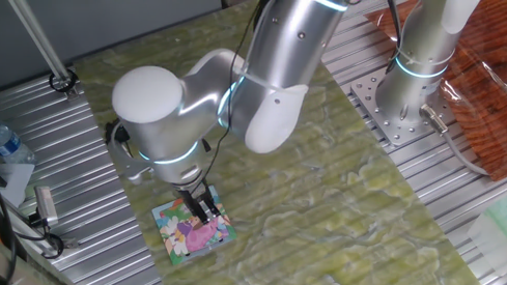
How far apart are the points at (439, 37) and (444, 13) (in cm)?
6.9
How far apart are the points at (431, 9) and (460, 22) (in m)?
0.069
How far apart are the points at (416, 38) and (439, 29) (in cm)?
5.8
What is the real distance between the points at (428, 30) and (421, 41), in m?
0.034
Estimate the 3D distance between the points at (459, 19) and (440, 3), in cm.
6.2
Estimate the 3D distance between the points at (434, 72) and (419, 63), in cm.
4.8
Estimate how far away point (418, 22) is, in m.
0.983
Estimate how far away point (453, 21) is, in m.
0.933
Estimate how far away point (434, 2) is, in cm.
91.0
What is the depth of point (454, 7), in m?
0.891
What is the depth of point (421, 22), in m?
0.976
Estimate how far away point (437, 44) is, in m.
0.996
